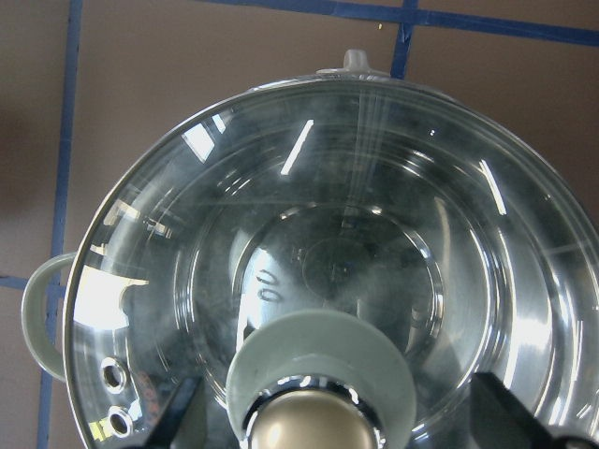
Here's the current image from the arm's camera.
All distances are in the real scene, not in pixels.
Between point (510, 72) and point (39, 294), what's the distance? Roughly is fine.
Approximately 12 inches
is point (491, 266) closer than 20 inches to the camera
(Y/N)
Y
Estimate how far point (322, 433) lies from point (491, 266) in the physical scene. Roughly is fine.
Approximately 6 inches
